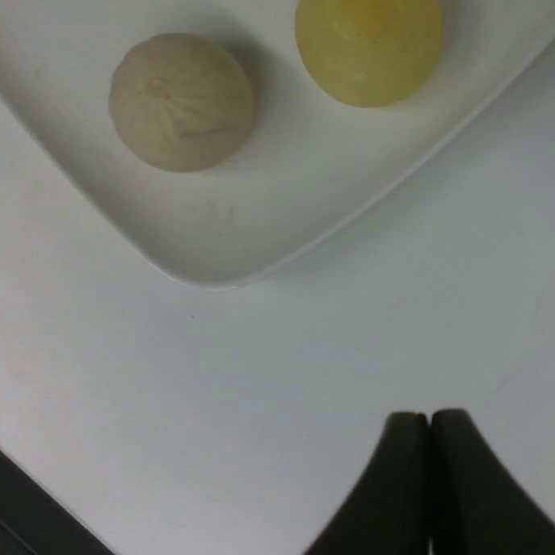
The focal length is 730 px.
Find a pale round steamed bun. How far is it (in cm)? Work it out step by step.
Location: (181, 103)
Edge pixels: (109, 103), (253, 103)
Size in the image = 253 - 109 = 144 px
Actual size ≈ 5.1 cm
Depth = focal length · actual size / size in the image = 730 · 5.1 / 144 = 25.9 cm
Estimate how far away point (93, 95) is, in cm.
29.2
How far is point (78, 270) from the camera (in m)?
0.290
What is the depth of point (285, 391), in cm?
28.1
